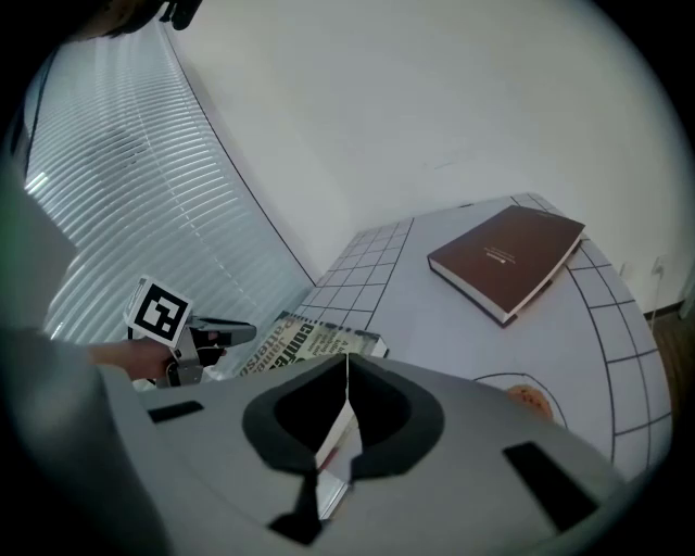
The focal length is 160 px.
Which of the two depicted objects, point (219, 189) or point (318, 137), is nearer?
point (219, 189)

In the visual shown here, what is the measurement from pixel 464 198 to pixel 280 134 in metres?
0.59

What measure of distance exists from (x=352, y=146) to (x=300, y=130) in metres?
0.20

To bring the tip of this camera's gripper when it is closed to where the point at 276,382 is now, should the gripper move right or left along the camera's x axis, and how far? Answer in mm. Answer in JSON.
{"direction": "left", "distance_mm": 25}

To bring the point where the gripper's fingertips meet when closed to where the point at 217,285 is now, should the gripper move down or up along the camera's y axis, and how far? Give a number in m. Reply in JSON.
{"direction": "up", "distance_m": 0.033}

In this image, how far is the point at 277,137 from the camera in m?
0.39

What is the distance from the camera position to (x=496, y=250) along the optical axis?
186 millimetres

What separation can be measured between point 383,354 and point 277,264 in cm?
34.4

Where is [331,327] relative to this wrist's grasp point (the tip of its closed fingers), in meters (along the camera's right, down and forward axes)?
(-0.017, 0.023, 0.126)

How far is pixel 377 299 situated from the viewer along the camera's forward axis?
288 millimetres

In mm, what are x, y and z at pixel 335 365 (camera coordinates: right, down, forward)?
(-8, 50, 85)

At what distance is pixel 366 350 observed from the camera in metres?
0.17

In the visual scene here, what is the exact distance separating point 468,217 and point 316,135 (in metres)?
0.54

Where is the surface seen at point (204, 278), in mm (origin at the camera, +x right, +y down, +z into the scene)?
(-305, 6, 283)

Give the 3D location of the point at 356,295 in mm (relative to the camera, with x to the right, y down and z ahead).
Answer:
(17, 40, 326)

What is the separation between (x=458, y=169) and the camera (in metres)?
0.35

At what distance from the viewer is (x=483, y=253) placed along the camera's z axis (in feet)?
0.65

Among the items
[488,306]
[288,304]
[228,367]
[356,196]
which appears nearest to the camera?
[488,306]

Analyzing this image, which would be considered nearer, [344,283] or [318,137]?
[344,283]

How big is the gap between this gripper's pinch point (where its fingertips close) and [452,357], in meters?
0.13

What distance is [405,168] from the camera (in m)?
0.42

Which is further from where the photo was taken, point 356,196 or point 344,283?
point 356,196

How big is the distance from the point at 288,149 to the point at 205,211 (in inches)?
12.35

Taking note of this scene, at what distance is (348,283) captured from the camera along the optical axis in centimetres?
37.9

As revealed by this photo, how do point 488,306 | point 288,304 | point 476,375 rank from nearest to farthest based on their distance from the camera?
point 476,375
point 488,306
point 288,304

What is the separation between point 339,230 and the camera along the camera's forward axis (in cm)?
56.7

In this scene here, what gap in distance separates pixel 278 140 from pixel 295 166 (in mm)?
102
